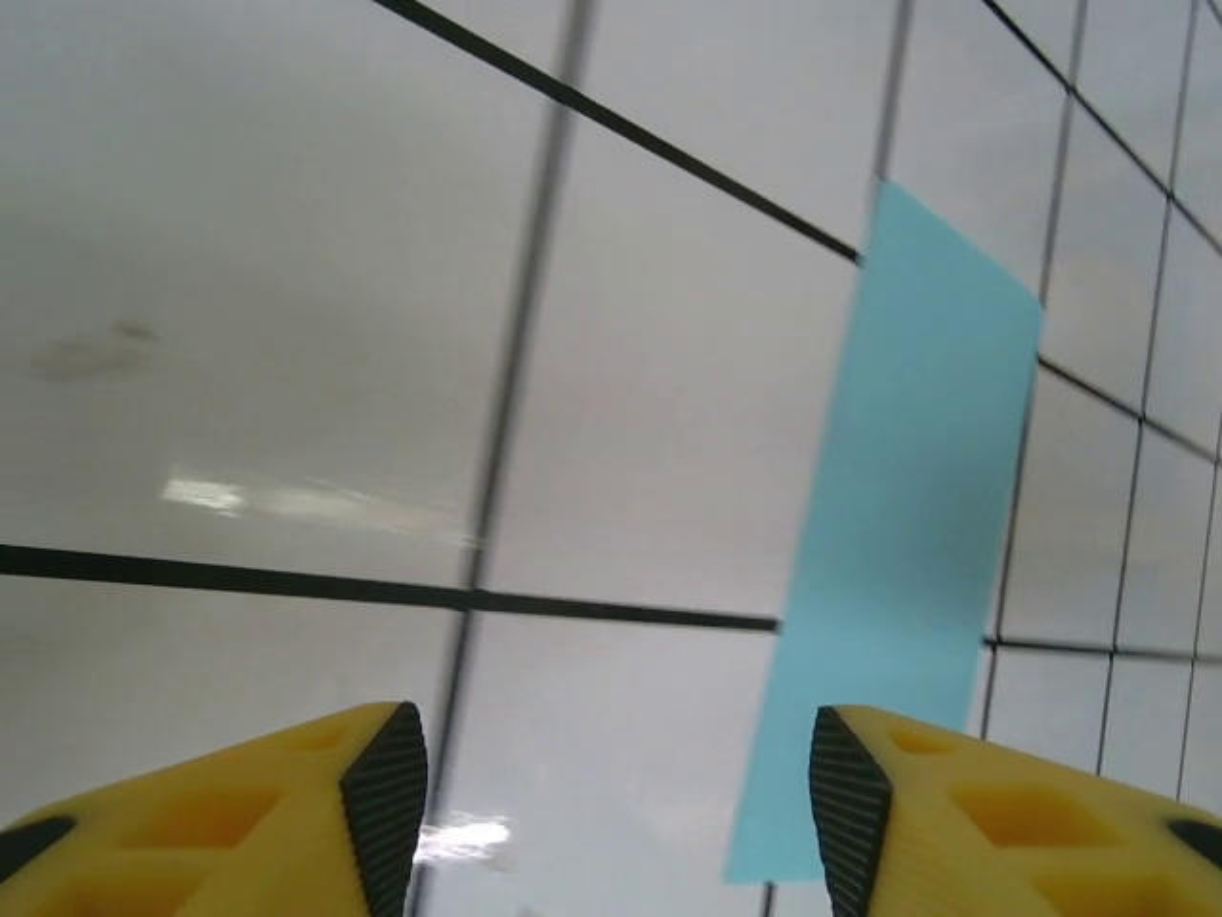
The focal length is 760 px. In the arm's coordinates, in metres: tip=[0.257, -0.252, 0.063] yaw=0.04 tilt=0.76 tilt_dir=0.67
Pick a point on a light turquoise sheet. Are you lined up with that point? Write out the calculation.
Light turquoise sheet: pixel (917, 554)
Where the gripper would land if lowered vertically: (432, 641)
Error right in the image ≈ 0.154 m
Error up in the image ≈ 0.001 m
Image right, in the arm's axes = (cos(yaw), sin(yaw)) = (cos(0.04), sin(0.04)) = (0.999, 0.040)
Image up, in the arm's axes = (-sin(yaw), cos(yaw)) = (-0.040, 0.999)
Move = error right · image right + error up · image up = 0.154 · (0.999, 0.040) + 0.001 · (-0.040, 0.999) = (0.154, 0.007) m
New position = tip + move = (0.257, -0.252) + (0.154, 0.007) = (0.411, -0.245) m
Distance to move = √(0.154² + 0.007²) = 0.154 m
Lined up (within 0.02 m)? 0.154 ≥ 0.02, so no
